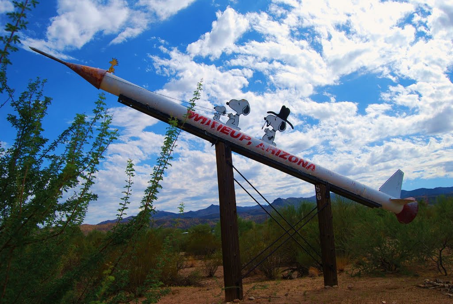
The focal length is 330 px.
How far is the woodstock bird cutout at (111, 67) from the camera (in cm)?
672.7
